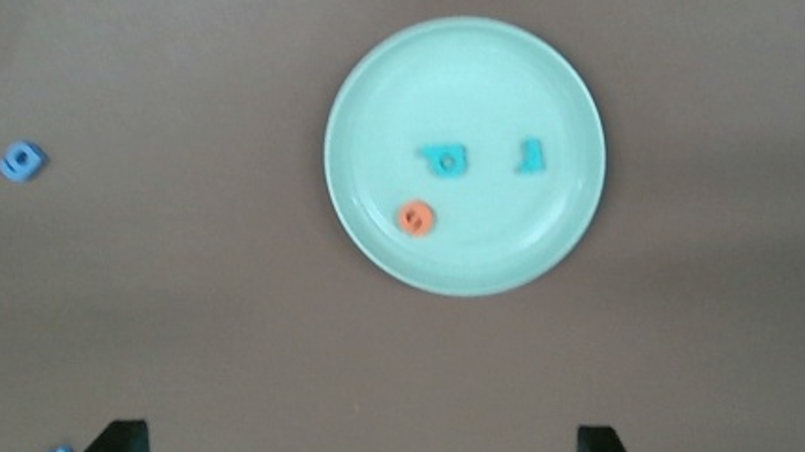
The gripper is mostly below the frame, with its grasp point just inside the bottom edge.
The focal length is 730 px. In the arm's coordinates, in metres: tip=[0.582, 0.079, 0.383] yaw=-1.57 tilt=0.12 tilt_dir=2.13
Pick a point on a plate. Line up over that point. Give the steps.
Plate: at (464, 137)
Where the gripper would land: (448, 167)
Offset right in the picture ≈ 0.012 m
Offset up in the picture ≈ 0.022 m
Picture right, in the arm's axes = (cos(yaw), sin(yaw)) = (cos(-1.57), sin(-1.57)) = (0.001, -1.000)
Picture up, in the arm's axes = (-sin(yaw), cos(yaw)) = (1.000, 0.001)
Move = offset right · picture right + offset up · picture up = 0.012 · (0.001, -1.000) + 0.022 · (1.000, 0.001) = (0.022, -0.012) m
New position = tip + move = (0.582, 0.079) + (0.022, -0.012) = (0.604, 0.067) m
Length of the move = √(0.022² + (-0.012)²) = 0.025 m
Lined up before moving (within 0.02 m)? 0.025 ≥ 0.02, so no
